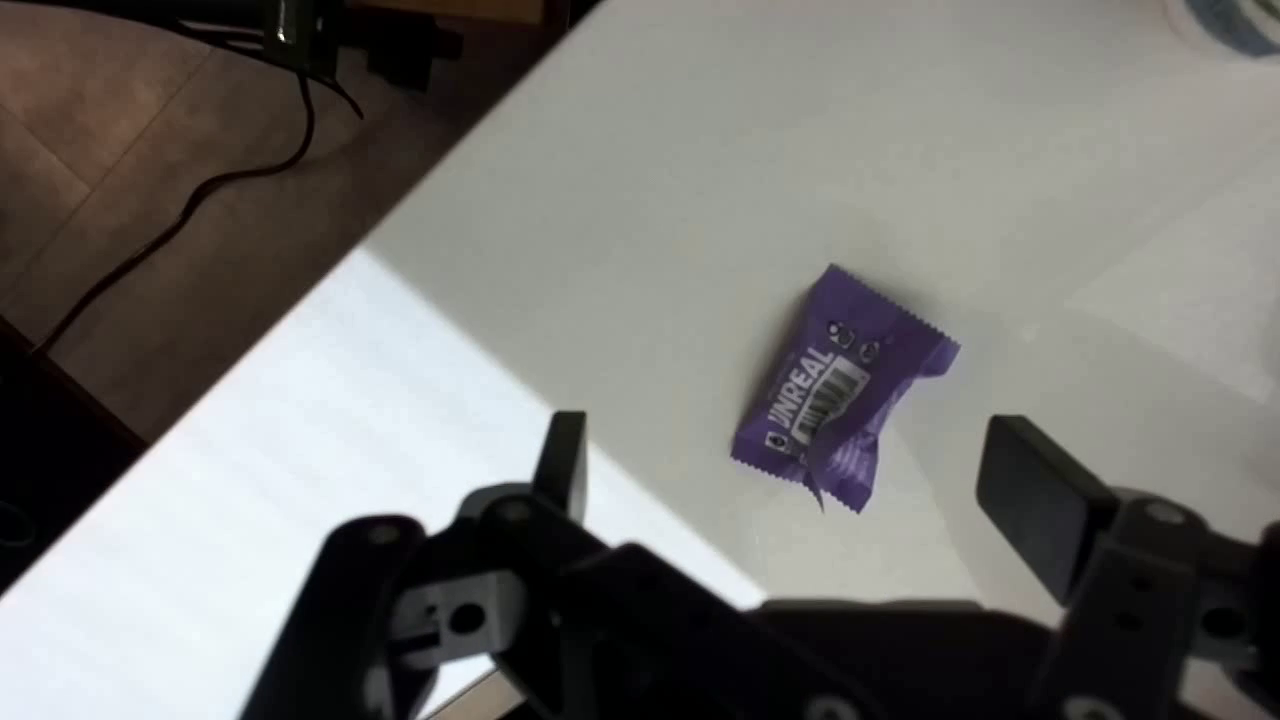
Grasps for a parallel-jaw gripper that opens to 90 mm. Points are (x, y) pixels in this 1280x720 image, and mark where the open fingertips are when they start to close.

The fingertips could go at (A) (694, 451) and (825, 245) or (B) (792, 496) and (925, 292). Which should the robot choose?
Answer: B

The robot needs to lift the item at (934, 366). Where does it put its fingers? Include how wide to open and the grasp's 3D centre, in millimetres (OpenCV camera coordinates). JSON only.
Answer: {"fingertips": [[781, 495], [926, 293]], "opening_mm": 83, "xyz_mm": [67, 12, 242]}

